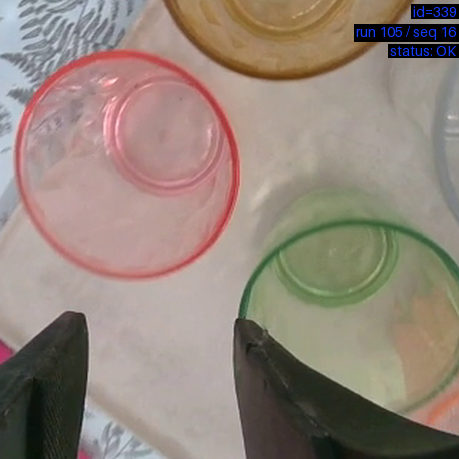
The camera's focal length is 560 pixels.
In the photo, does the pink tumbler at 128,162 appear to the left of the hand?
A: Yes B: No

A

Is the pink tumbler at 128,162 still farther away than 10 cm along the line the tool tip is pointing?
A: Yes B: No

A

